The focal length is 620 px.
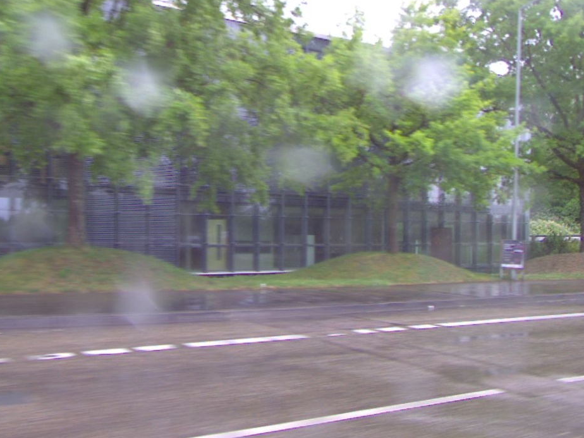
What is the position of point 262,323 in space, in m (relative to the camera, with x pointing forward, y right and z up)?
(9.91, -0.49, -1.59)

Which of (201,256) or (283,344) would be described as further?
(201,256)

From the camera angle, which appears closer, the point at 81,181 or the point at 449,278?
the point at 81,181

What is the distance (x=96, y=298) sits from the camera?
13.6 m

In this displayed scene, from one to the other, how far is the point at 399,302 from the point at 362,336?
4.57 meters

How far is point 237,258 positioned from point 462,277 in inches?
435

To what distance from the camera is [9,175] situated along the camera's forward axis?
20828 millimetres

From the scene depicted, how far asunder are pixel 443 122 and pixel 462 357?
11281 mm

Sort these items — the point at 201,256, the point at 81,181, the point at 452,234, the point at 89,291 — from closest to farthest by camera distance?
1. the point at 89,291
2. the point at 81,181
3. the point at 201,256
4. the point at 452,234

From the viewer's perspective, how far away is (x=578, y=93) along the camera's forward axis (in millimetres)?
28311

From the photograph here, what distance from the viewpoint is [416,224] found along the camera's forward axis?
33.8 m

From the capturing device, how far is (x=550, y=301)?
14.8 metres

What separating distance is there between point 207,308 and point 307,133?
5241mm

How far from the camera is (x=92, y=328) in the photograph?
8738mm

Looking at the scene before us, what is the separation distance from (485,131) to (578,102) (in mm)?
9370

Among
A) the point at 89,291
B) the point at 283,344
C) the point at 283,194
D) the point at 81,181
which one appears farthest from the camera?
the point at 283,194

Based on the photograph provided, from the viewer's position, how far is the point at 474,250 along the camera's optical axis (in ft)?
121

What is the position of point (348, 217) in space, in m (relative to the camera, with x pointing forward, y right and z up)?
(30.37, 2.59, 0.04)

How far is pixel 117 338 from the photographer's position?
7.95m

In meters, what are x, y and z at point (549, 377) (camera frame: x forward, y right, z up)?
(7.00, 2.66, -1.61)

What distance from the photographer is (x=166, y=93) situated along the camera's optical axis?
11269 millimetres

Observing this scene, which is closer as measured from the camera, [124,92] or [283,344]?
[283,344]

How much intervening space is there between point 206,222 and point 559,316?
648 inches
